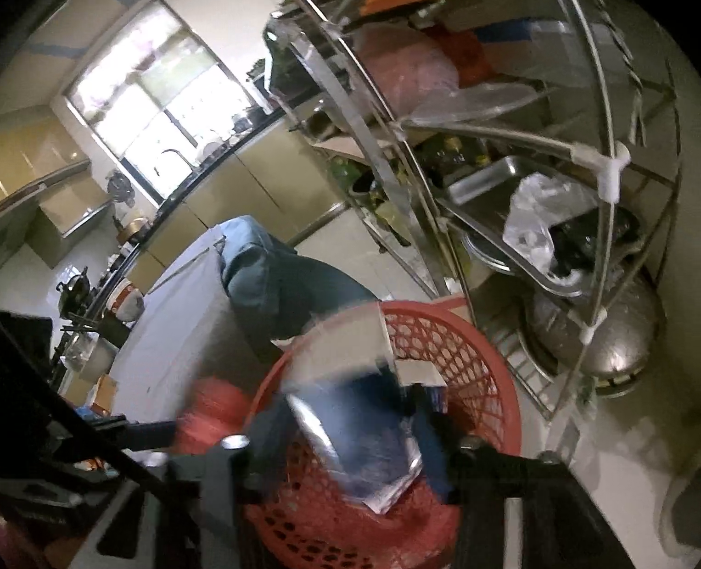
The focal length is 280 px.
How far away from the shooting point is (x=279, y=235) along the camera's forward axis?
1747 millimetres

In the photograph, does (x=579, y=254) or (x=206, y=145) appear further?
(x=206, y=145)

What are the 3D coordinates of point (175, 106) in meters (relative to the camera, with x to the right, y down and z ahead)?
(-1.359, -1.454, 1.580)

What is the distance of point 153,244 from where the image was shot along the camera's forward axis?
152.3 cm

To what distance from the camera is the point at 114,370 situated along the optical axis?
1.764 ft

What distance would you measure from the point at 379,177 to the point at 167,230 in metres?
1.623

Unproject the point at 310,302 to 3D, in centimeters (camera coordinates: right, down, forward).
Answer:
(-6.6, 2.8, 45.5)

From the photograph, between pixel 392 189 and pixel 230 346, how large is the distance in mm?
359

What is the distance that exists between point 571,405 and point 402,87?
0.610m

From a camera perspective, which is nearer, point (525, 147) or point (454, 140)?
point (525, 147)

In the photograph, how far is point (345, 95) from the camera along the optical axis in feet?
1.197

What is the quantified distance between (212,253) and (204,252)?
9.2 cm

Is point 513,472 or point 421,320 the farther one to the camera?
point 421,320

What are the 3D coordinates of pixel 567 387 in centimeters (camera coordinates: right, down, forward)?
(33.7, 14.8, 31.9)

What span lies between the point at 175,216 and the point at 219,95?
109.4cm

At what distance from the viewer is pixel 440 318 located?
0.696ft

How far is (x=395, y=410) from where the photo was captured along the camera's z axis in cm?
10.9

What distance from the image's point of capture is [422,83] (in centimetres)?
38.9

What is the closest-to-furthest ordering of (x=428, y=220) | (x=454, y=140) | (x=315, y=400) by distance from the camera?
(x=315, y=400)
(x=428, y=220)
(x=454, y=140)

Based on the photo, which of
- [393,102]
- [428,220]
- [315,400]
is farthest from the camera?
[428,220]

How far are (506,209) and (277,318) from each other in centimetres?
38.4

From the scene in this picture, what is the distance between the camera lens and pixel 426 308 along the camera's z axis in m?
0.228

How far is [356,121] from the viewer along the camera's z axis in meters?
0.393
